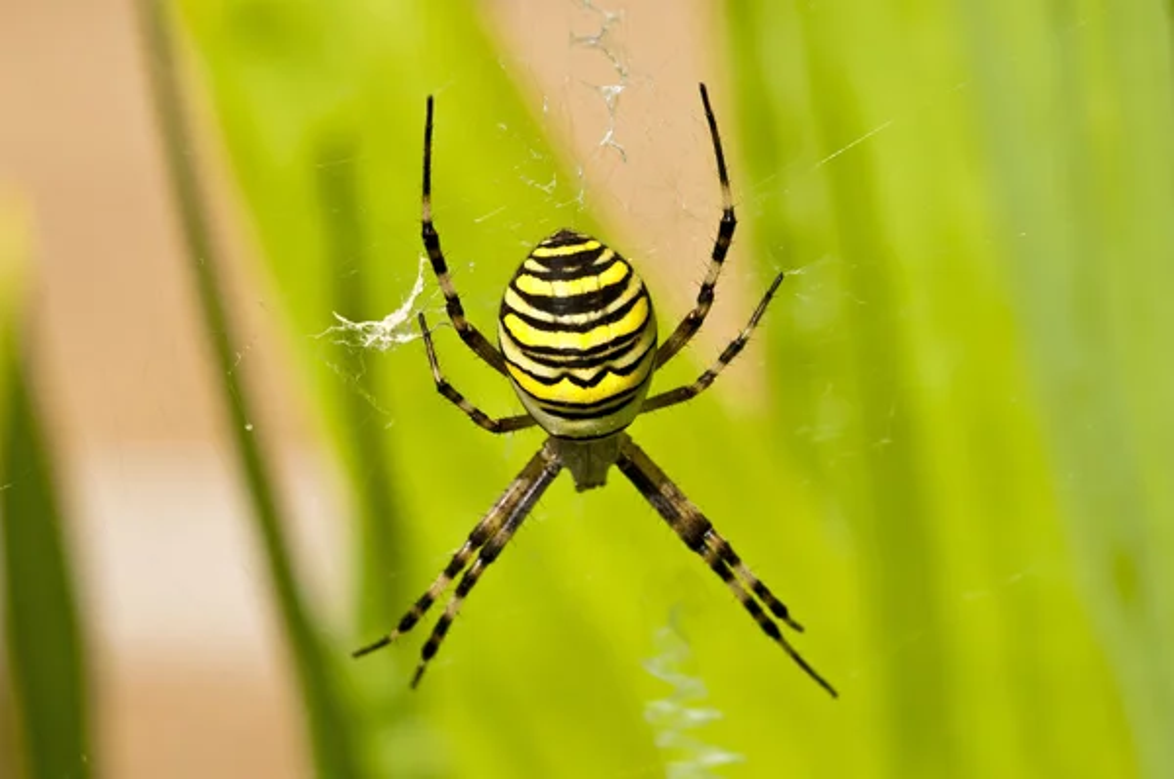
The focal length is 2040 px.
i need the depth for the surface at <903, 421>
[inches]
about 4.4 inches
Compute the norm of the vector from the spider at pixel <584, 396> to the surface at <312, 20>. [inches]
about 1.2 inches
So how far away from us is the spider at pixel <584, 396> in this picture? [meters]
about 0.126 meters
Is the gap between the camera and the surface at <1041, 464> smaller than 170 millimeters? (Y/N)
Y
